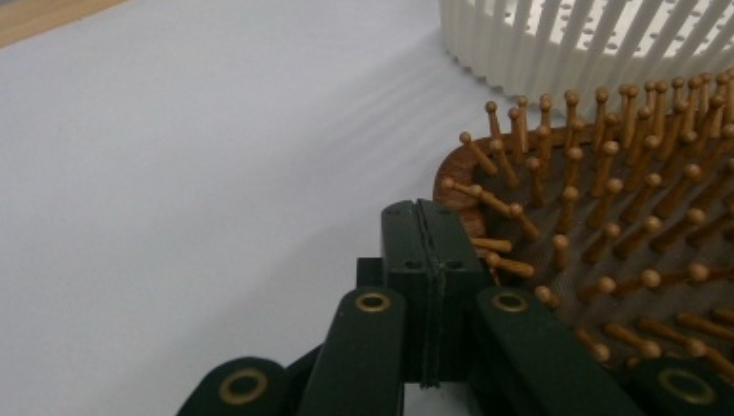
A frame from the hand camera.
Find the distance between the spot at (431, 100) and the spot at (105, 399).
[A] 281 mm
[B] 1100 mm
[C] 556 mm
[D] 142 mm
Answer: D
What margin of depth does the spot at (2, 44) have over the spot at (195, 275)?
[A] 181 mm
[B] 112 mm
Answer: B
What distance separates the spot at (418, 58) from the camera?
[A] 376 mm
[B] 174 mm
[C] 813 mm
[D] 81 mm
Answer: B
